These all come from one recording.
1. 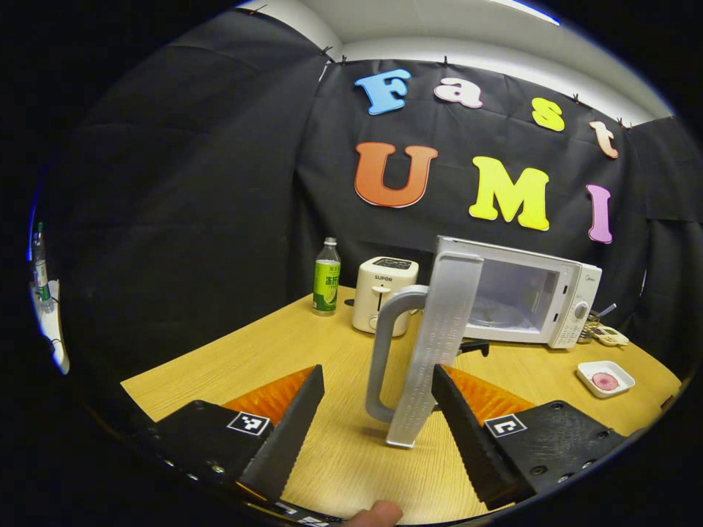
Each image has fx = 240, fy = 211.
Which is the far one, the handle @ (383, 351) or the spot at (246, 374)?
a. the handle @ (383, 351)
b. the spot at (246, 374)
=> b
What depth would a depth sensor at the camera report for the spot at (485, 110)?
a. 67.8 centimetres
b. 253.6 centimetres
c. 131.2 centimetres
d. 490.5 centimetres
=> a
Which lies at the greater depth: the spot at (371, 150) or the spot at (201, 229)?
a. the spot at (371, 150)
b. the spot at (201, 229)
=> a
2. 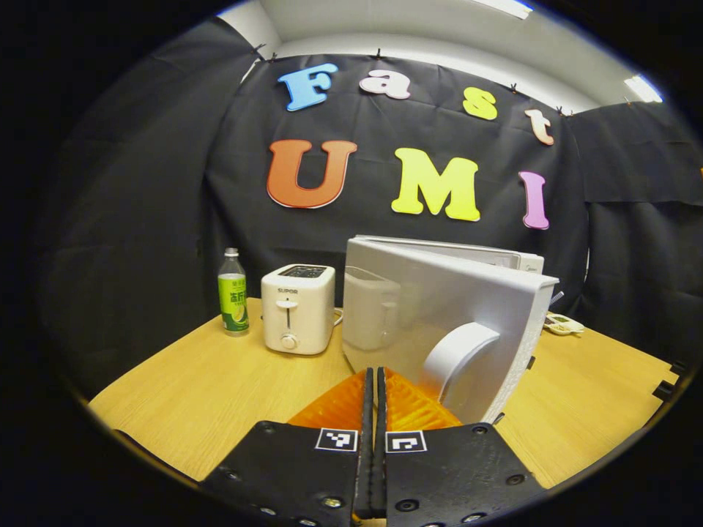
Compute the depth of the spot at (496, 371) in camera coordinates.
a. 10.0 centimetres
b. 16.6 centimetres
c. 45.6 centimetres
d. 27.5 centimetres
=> a
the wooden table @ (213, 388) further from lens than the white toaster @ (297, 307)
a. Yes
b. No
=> b
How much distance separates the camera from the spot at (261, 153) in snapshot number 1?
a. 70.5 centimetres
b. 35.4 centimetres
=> a
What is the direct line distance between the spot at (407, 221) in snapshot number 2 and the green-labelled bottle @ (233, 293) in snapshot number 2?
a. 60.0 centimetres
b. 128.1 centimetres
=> a
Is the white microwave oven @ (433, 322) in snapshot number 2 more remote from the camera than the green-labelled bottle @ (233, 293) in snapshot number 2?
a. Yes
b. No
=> b
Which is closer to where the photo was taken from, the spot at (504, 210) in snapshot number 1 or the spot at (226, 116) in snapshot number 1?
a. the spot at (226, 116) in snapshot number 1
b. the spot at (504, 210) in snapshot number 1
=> a
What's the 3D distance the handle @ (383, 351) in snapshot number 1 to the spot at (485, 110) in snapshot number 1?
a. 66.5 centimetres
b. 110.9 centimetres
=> b
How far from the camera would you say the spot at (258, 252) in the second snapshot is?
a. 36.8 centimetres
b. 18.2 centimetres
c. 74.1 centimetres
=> c
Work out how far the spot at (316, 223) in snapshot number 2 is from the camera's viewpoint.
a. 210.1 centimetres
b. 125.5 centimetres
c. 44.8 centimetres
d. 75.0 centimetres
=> d
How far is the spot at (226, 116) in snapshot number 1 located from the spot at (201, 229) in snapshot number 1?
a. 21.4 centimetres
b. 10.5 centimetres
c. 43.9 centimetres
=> c
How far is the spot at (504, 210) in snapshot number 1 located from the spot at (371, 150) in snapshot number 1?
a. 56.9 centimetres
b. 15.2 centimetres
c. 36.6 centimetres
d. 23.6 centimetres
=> a
